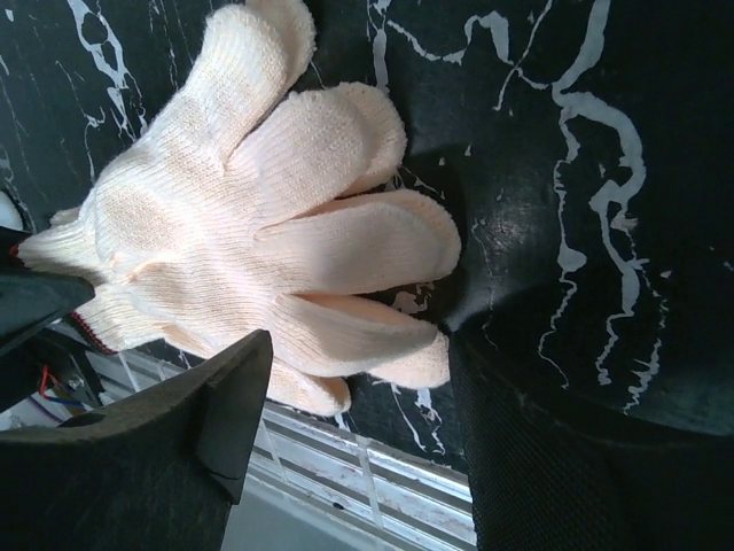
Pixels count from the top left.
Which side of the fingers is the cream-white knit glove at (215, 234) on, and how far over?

0.053m left

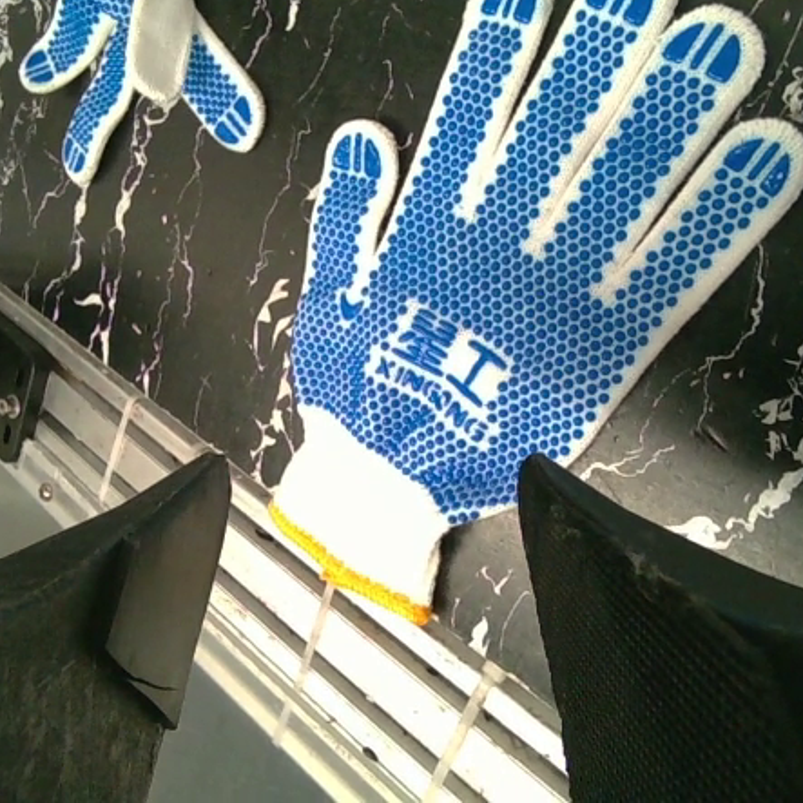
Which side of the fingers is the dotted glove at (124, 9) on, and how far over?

0.110m left

